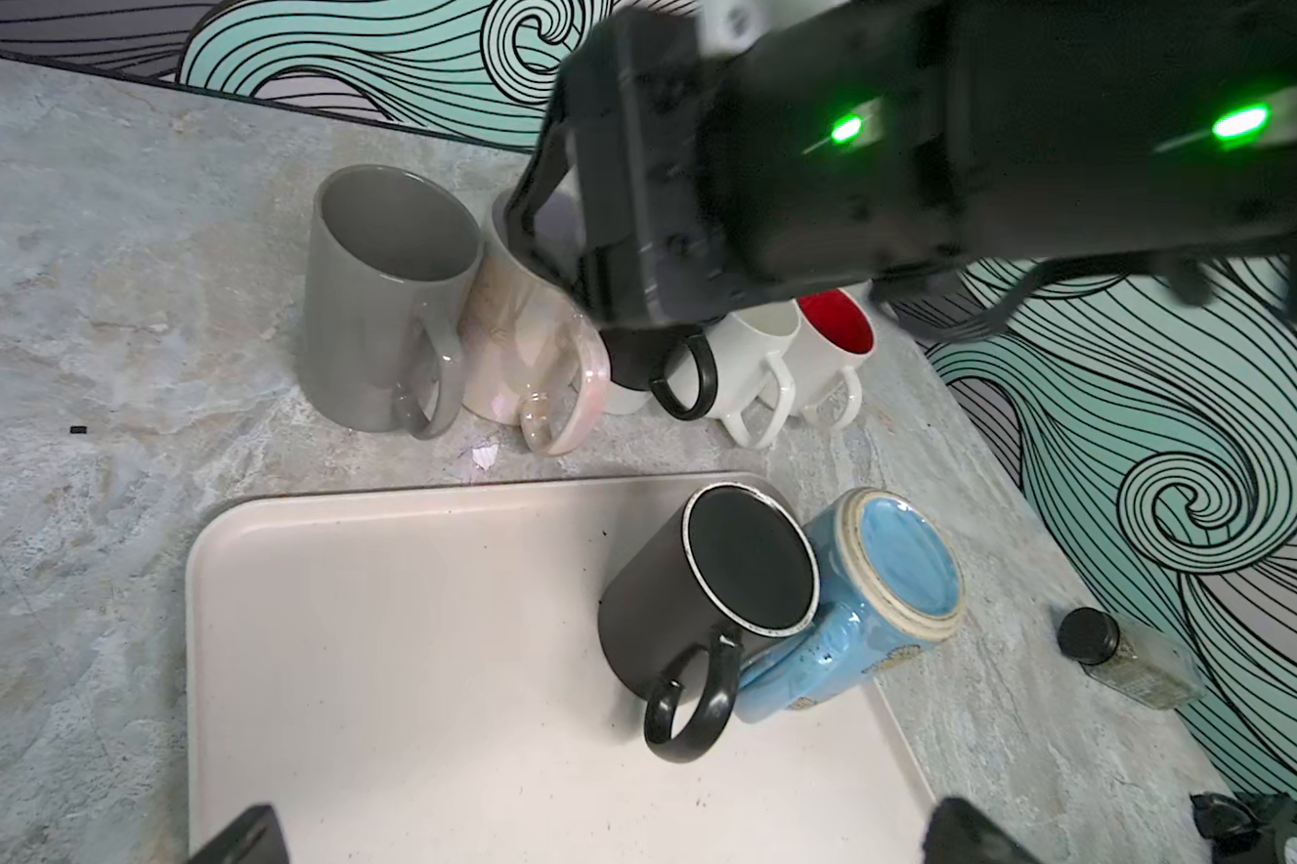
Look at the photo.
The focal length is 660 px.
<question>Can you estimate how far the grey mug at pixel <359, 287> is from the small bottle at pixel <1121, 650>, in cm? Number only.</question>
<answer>61.6</answer>
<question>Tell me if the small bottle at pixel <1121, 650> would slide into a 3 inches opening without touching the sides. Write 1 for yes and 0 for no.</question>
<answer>1</answer>
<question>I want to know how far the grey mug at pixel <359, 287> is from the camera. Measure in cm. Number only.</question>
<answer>31.2</answer>
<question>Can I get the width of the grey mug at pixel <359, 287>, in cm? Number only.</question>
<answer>8.1</answer>
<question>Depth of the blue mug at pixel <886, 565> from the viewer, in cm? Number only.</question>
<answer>33.5</answer>
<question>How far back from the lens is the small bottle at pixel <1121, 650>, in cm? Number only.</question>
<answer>52.7</answer>
